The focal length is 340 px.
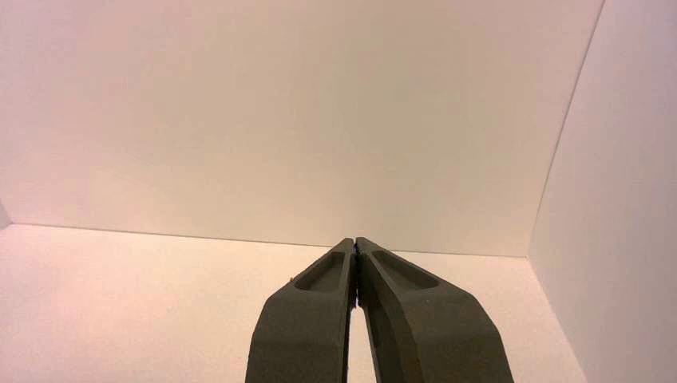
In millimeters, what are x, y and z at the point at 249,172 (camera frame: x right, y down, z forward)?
(-156, -36, 611)

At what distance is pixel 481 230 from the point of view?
0.605 metres

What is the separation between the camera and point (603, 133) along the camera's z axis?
427 mm

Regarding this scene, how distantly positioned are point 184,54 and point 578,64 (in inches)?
22.64

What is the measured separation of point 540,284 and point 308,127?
1.544ft

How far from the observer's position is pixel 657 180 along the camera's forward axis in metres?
0.350

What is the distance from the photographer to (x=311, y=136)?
0.560 metres

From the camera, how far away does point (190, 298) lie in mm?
567

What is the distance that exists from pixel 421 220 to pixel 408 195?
0.191 feet

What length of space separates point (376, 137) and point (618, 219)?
0.331m

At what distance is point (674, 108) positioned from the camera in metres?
0.333

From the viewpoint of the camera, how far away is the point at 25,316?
1.774 feet

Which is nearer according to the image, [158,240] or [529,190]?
[529,190]

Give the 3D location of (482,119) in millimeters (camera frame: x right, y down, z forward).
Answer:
(222, -112, 513)

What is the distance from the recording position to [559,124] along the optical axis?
506mm

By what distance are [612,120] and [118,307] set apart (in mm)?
763

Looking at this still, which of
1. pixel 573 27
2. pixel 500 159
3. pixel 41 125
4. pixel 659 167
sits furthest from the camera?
pixel 41 125

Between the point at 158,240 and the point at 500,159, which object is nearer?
the point at 500,159

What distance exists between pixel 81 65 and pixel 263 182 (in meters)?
0.354

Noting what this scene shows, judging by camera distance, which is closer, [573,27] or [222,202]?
[573,27]

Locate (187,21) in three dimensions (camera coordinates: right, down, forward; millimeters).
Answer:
(-222, -255, 502)

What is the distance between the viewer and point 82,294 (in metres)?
0.578

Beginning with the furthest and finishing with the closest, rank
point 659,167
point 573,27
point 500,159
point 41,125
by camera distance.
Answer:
point 41,125 → point 500,159 → point 573,27 → point 659,167
